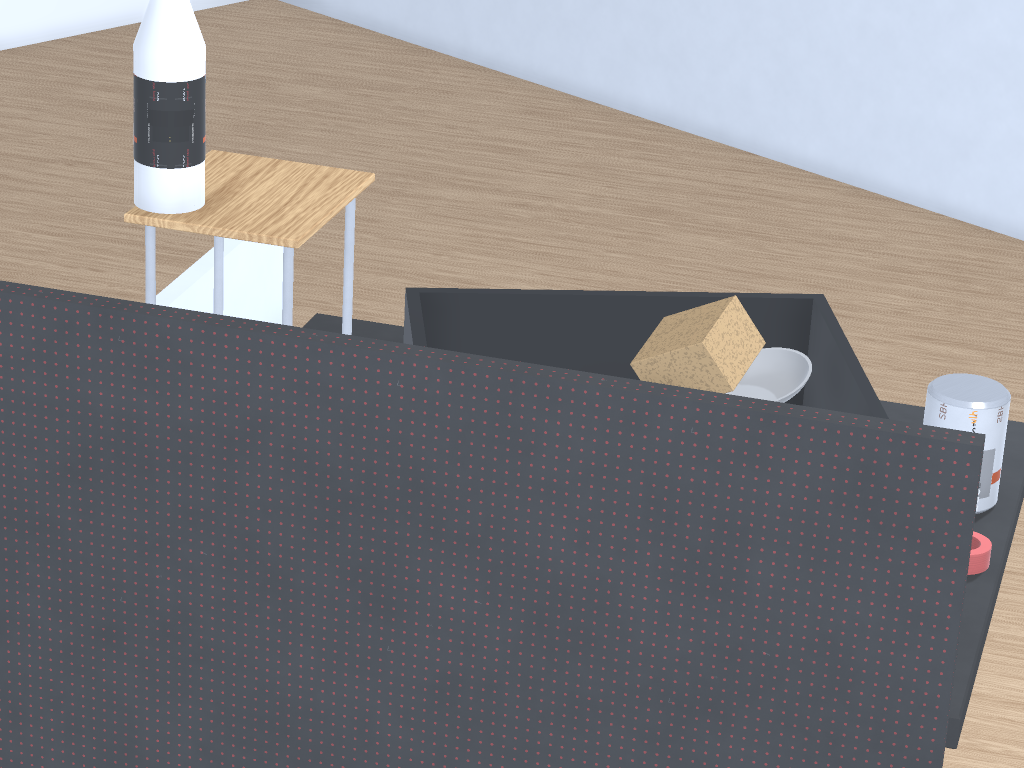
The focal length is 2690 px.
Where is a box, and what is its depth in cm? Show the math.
Position in the image: (701, 348)
Endpoints: (636, 373), (760, 335)
Apparent span = √((760 − 636)² + (373 − 335)²) = 130 px
True span ≈ 11.6 cm
Depth = focal length × true span ÷ apparent span = 2690 × 11.6 ÷ 130 = 240.0 cm
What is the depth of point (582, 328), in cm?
255.5
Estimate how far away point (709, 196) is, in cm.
532.0
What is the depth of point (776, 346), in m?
2.58
